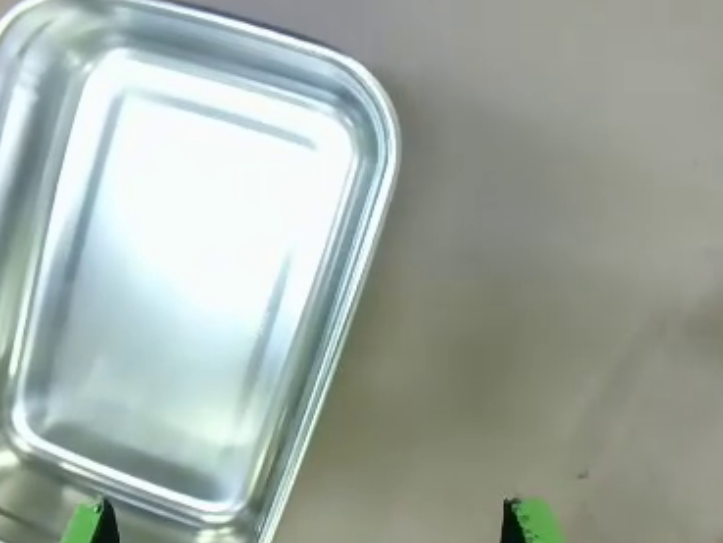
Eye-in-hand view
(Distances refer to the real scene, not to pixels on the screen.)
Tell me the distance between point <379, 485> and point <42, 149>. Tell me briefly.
About 175 mm, straight-line.
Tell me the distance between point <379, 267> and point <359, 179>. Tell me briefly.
About 31 mm, straight-line.
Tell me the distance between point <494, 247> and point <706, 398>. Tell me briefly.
About 104 mm, straight-line.
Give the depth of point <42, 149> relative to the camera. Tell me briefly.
About 235 mm from the camera.
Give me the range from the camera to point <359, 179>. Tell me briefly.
Its depth is about 238 mm.
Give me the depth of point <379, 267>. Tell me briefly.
246 mm from the camera.
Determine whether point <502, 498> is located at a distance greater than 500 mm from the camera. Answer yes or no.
No.
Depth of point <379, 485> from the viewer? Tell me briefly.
258 mm or so.
